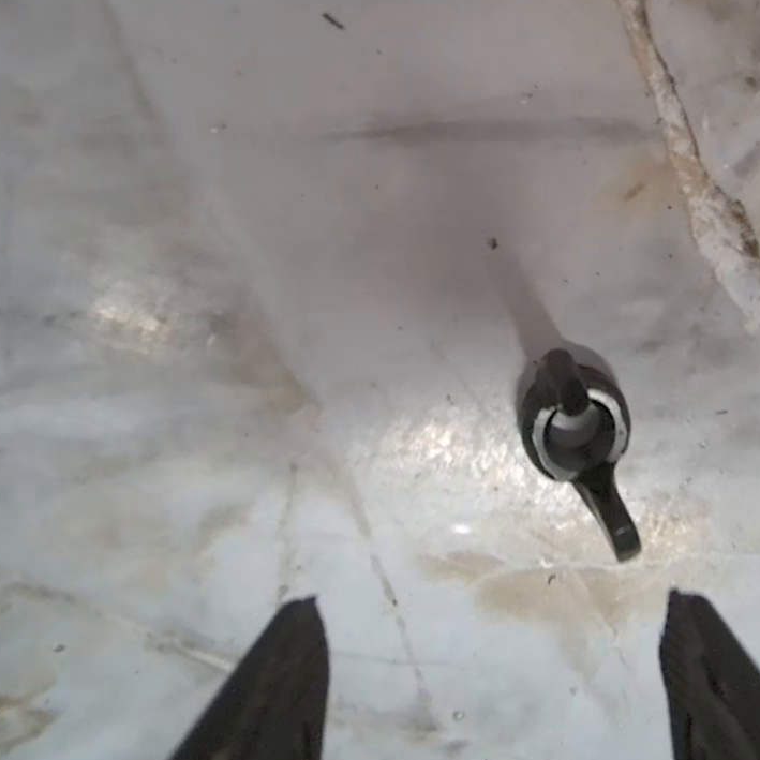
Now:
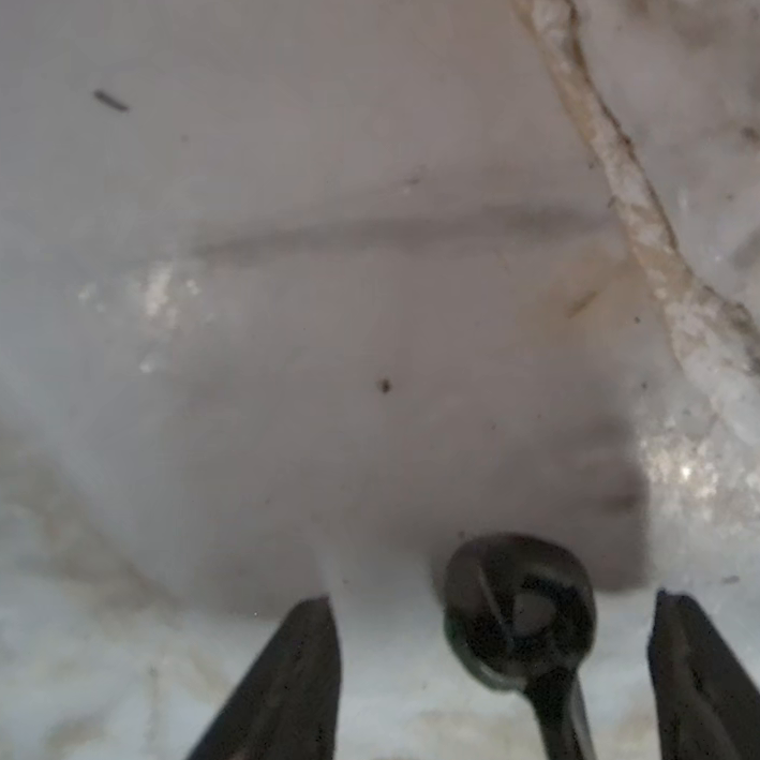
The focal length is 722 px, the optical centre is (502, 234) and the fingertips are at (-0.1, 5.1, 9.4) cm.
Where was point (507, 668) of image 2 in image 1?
[564, 463]
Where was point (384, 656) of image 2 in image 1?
[469, 459]
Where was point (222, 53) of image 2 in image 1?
out of view
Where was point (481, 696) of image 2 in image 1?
[542, 487]
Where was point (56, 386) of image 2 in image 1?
[259, 227]
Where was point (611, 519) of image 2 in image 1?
[643, 357]
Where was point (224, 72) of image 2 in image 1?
[412, 8]
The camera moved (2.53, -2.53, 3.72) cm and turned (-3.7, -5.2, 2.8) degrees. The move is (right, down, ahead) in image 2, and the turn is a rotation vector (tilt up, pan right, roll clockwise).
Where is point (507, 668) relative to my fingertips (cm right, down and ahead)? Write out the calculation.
Same point in image 1: (564, 463)
Lens distortion: small
Corrected for the turn = (564, 463) rotated by (3.7, 5.2, -2.8) degrees = (639, 410)
Shift in y = 410 - 668 = -258 px
Pixels from centre = 410 - 234 = 176 px
Depth = (focal length × move down - pixels from centre × move ahead) / shift = (722 × (-2.53) - 176 × 3.72) / (-258) = (-1826.66 - 654.72) / (-258) = -2481.38 / (-258) = 9.6 cm
Right of the camera ≈ 0.1 cm
Down from the camera ≈ 5.4 cm
Offset = (right, down, depth) - fingertips = (0.1, 5.4, 9.6) - (-0.1, 5.1, 9.4) = (0.2, 0.3, 0.2) cm
Between the fingers? yes
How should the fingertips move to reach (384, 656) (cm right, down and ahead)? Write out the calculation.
Same point in image 1: (469, 459)
Lens distortion: small
Corrected for the turn = (469, 459) rotated by (3.7, 5.2, -2.8) degrees = (544, 409)
Shift in y = 409 - 656 = -247 px
Pixels from centre = 409 - 234 = 175 px
Depth = (focal length × move down - pixels from centre × move ahead) / shift = (722 × (-2.53) - 175 × 3.72) / (-247) = (-1826.66 - 651) / (-247) = -2477.66 / (-247) = 10.0 cm
Right of the camera ≈ -1.6 cm
Down from the camera ≈ 5.4 cm
Offset = (right, down, depth) - fingertips = (-1.6, 5.4, 10.0) - (-0.1, 5.1, 9.4) = (-1.5, 0.3, 0.6) cm
Between the fingers? yes
